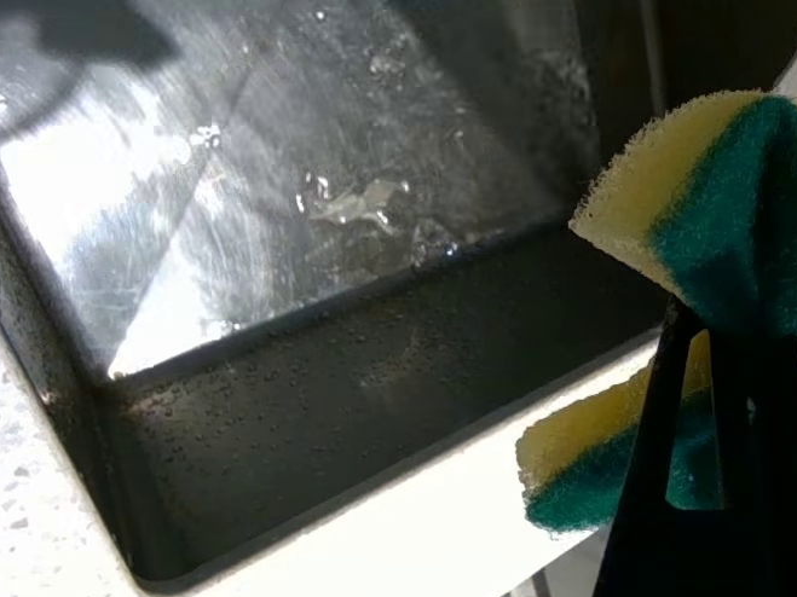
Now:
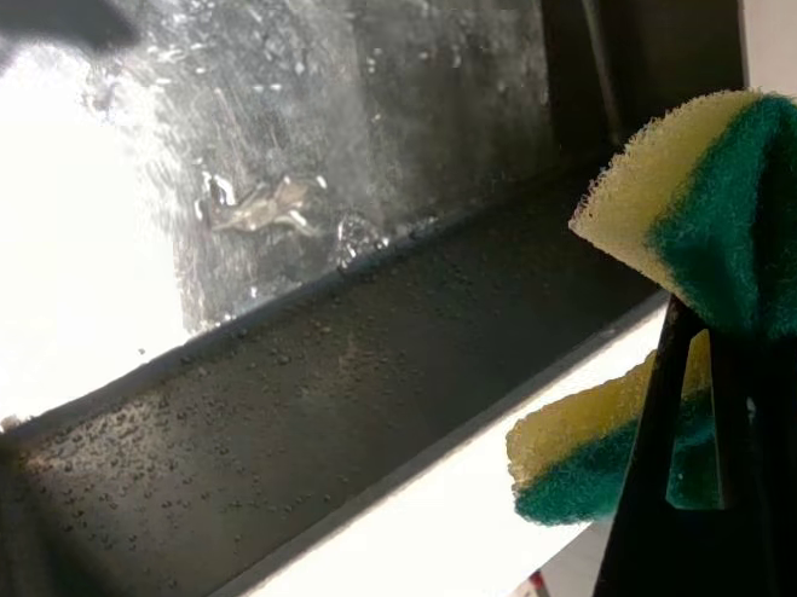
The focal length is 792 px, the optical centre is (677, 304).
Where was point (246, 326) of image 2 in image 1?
[327, 310]
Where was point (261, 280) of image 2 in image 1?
[344, 270]
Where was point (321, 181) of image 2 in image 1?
[405, 186]
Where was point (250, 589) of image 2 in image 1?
[329, 515]
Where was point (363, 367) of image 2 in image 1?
[431, 348]
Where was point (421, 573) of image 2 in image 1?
[473, 528]
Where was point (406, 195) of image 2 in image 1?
[478, 206]
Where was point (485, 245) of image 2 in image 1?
[545, 256]
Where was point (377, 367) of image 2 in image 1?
[444, 349]
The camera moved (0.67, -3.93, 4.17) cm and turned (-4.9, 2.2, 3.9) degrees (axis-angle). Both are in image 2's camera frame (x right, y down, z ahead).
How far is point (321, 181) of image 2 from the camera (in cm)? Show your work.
Same point in image 1: (405, 186)
Lens distortion: small
Corrected for the turn = (405, 186) rotated by (4.9, -2.2, -3.9) degrees = (356, 134)
Shift in y = 134 − 181 = -47 px
Pixels from centre = 134 − 304 = -170 px
Depth = (focal length × move down − pixels from centre × move ahead) ÷ shift = (792 × (-3.93) − (-170) × 4.17) ÷ (-47) = (-3112.56 − (-708.9)) ÷ (-47) = -2403.66 ÷ (-47) = 51.1 cm
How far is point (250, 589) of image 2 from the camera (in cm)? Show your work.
Same point in image 1: (329, 515)
Lens distortion: small
Corrected for the turn = (329, 515) rotated by (4.9, -2.2, -3.9) degrees = (313, 471)
Shift in y = 471 − 589 = -118 px
Pixels from centre = 471 − 304 = 167 px
Depth = (focal length × move down − pixels from centre × move ahead) ÷ shift = (792 × (-3.93) − 167 × 4.17) ÷ (-118) = (-3112.56 − 696.39) ÷ (-118) = -3808.95 ÷ (-118) = 32.3 cm
